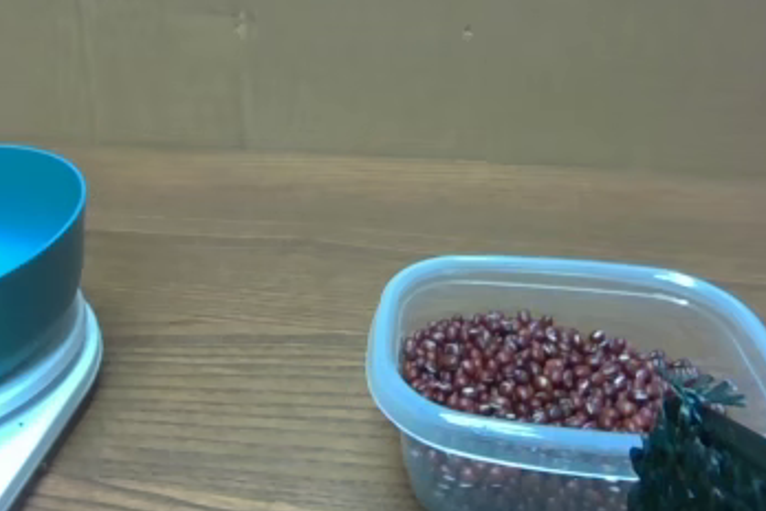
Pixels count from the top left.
Lateral offset, tool tip to the white scale at 14,415, in centimetres? Left: 13.3 centimetres.
Forward distance along the approach axis, fingertips to the white scale at 14,415, in centimetres? 17.4 centimetres.
